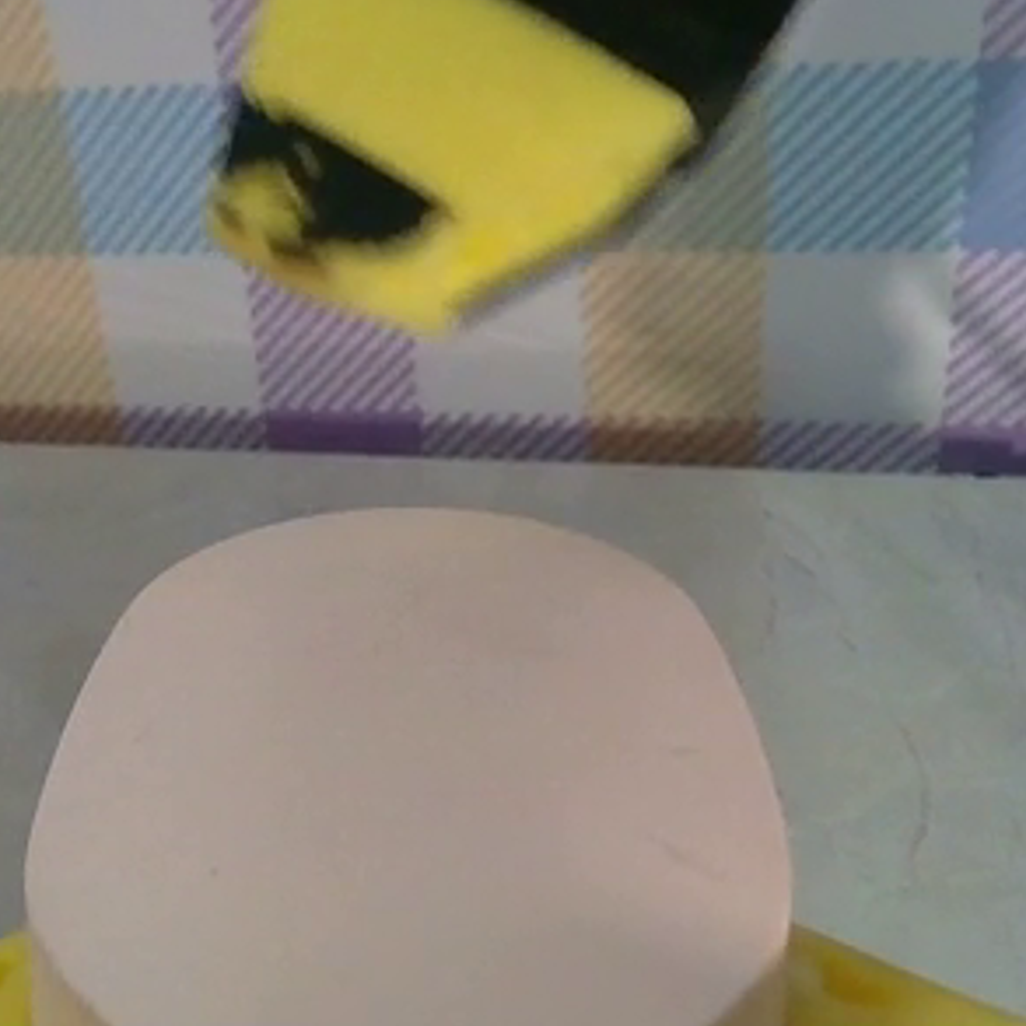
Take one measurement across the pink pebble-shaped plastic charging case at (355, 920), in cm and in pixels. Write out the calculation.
Actual size ≈ 3.5 cm
Edges: (29, 920), (789, 920)
Size in pixels = 789 - 29 = 760 px
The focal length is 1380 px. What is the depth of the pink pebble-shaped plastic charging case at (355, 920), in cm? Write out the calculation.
Depth = focal length · actual size / size in pixels = 1380 · 3.5 / 760 = 6.4 cm
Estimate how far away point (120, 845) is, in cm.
6.6
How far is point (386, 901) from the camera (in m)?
0.06
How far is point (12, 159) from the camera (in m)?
0.72
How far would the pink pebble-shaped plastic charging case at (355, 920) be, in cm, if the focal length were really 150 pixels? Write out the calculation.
Depth = focal length · actual size / size in pixels = 150 · 3.5 / 760 = 0.7 cm
